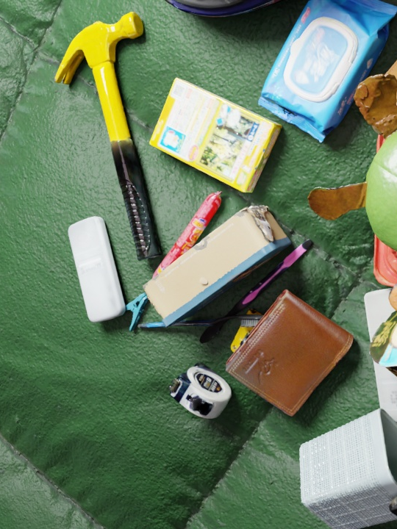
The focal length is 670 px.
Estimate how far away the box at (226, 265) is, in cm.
79.0
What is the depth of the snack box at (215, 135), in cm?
79.9
